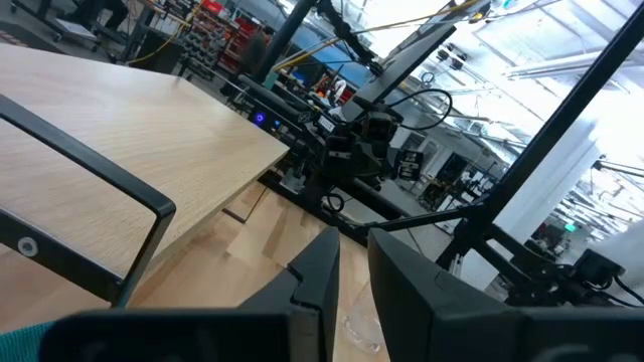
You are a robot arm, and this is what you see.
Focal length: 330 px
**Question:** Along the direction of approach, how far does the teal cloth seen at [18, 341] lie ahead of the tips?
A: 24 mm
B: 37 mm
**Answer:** B

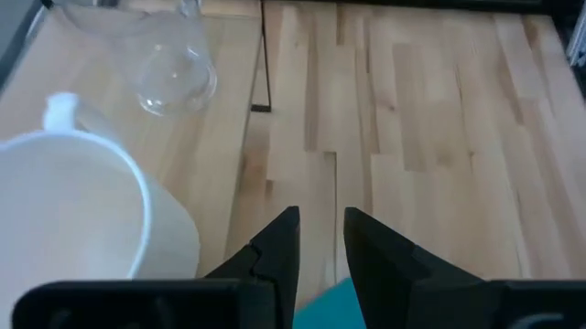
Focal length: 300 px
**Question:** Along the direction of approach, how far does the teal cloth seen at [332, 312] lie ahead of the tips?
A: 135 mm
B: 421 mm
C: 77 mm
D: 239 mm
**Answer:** A

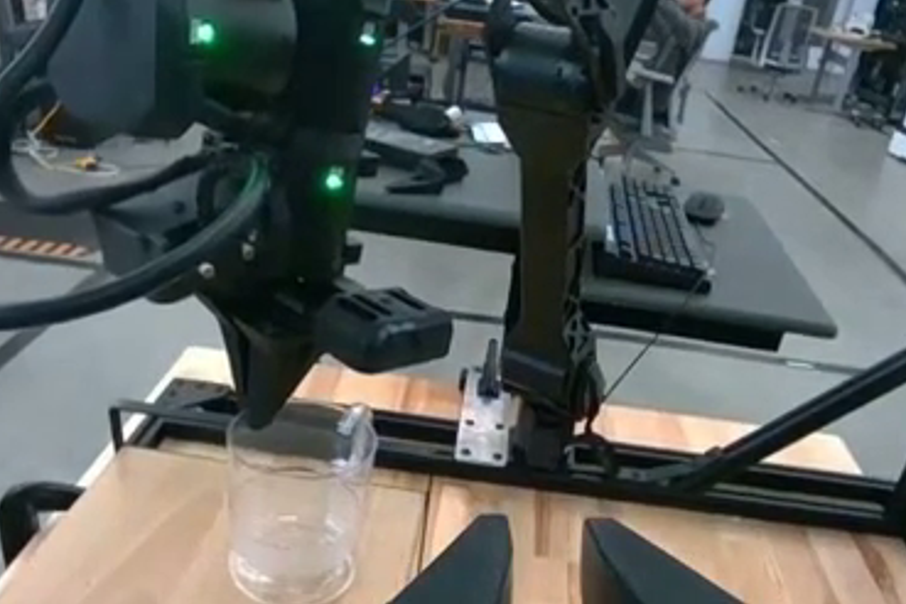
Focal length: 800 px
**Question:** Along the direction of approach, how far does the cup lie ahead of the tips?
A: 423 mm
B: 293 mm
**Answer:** B

